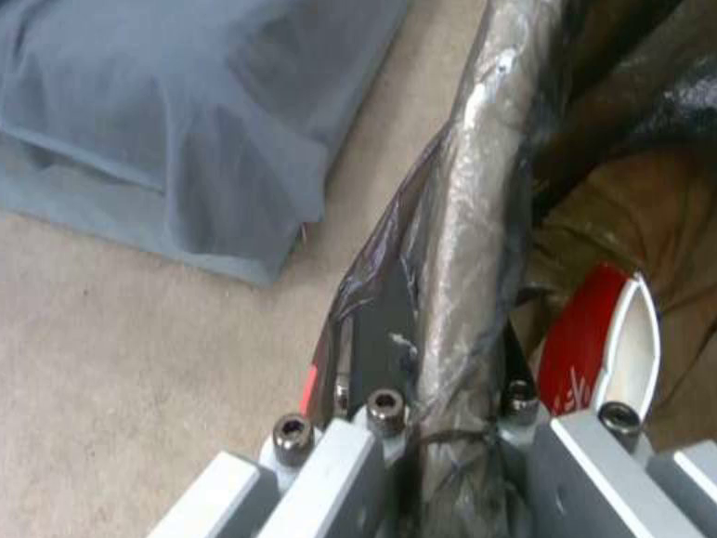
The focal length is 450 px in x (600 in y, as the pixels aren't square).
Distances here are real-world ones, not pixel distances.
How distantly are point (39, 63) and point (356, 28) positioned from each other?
361 millimetres

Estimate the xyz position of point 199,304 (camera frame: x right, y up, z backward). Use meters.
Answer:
(-0.226, -0.039, -0.647)

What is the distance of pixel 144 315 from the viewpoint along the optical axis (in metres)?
0.656

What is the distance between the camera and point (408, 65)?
84.1cm

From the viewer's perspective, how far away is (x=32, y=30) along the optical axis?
0.449m

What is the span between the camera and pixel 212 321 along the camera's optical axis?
62.8 cm

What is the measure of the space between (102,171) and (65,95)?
6.3cm

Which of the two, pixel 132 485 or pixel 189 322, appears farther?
pixel 189 322

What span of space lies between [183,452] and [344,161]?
406 millimetres

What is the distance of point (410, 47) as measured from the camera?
870 mm

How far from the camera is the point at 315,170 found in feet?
1.598

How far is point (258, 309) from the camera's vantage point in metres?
0.622

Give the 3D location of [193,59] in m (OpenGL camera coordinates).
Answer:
(-0.144, 0.137, -0.403)

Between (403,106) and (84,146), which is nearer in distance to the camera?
(84,146)

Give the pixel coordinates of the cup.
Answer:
(605,345)

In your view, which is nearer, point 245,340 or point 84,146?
point 84,146

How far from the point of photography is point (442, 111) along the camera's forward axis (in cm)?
75.9

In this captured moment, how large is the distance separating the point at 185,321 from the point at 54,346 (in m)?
0.206
